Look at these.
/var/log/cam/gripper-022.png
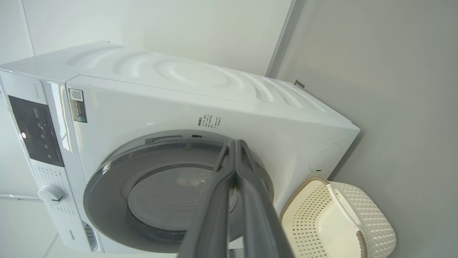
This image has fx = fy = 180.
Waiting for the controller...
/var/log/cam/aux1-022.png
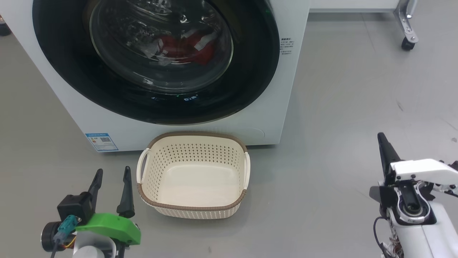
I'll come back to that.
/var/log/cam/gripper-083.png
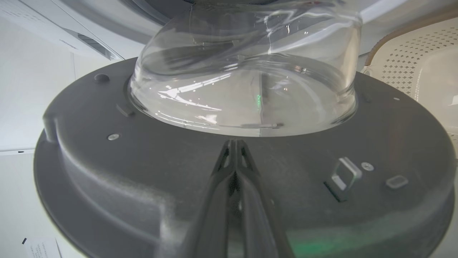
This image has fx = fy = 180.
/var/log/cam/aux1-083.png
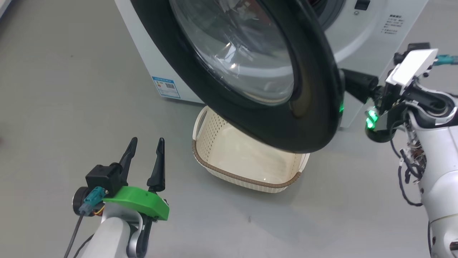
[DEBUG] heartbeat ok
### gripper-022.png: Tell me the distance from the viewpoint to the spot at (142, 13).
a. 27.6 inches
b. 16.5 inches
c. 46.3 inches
a.

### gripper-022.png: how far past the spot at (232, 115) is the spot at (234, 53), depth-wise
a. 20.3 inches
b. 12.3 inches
a.

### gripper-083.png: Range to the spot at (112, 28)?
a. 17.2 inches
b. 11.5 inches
b.

